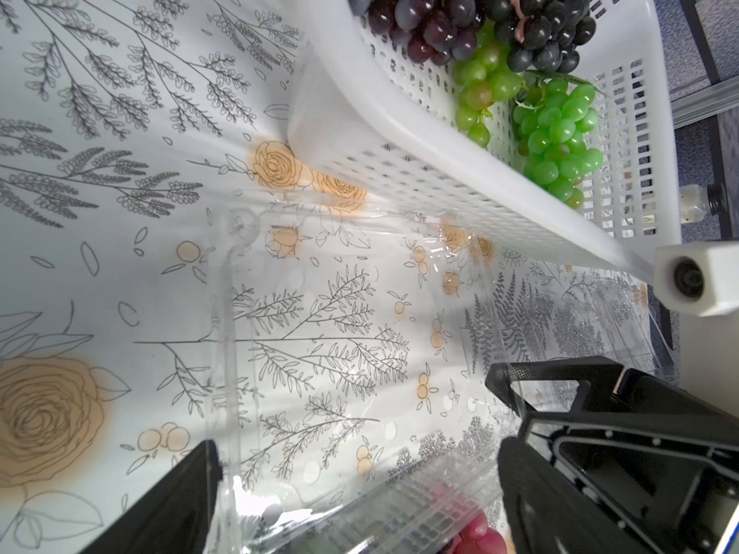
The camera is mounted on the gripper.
- pixel (298, 223) depth estimate: 17.6 cm.
- greater camera distance (pixel (530, 120), pixel (434, 454)): Pixel (530, 120).
- less depth (pixel (68, 189) vs pixel (324, 447)): Pixel (68, 189).
- range pixel (530, 120) to pixel (324, 447): 30.6 cm.
- pixel (27, 194) distance to camera: 11.1 cm.
- pixel (221, 388) distance to camera: 14.5 cm.
- 3D distance between pixel (68, 189) and pixel (221, 388): 9.9 cm.
